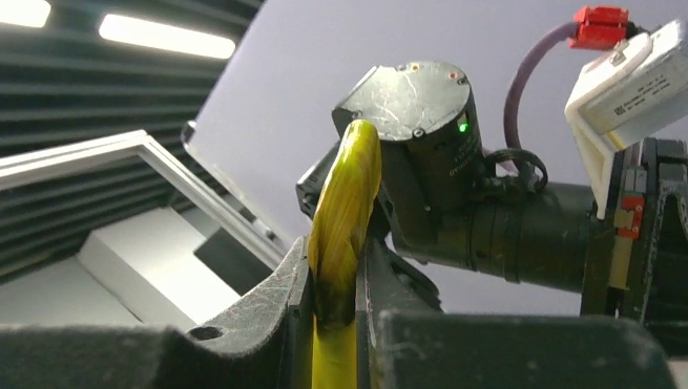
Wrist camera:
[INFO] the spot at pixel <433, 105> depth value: 7.9 inches
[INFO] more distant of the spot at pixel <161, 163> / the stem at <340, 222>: The spot at pixel <161, 163>
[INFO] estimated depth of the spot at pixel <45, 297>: 136.0 inches
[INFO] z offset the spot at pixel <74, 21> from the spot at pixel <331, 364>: 87.7 inches
